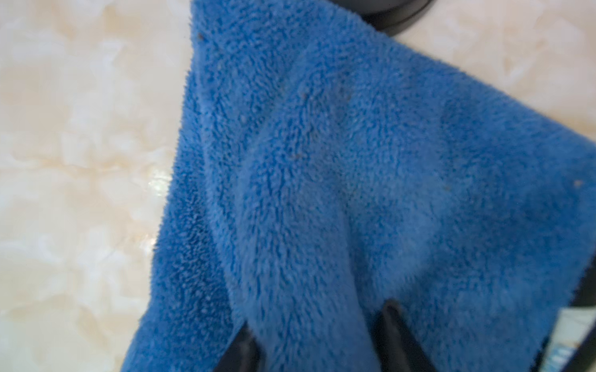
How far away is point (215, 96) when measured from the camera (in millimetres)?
89

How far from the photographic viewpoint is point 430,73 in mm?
90

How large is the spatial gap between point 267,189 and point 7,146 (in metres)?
0.115

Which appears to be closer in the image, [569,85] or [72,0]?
[569,85]

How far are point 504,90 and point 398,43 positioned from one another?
0.045 m

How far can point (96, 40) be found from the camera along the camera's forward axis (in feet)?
0.371

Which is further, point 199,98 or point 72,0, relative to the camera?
point 72,0

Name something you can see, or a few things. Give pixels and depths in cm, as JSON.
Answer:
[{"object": "blue cloth", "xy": [363, 146], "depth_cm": 8.9}]

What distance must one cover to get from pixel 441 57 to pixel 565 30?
0.048 meters

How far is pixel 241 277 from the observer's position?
0.278 ft

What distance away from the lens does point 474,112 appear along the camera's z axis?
0.291ft

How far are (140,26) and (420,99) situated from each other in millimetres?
113

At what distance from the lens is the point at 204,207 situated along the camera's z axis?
9.7 cm

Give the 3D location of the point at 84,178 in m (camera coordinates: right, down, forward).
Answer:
(-0.084, -0.003, 0.115)

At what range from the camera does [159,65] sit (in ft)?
0.362

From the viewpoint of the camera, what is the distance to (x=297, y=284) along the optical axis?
0.255 feet

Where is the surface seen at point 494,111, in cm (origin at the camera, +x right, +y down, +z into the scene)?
(7.0, -2.5, 8.8)
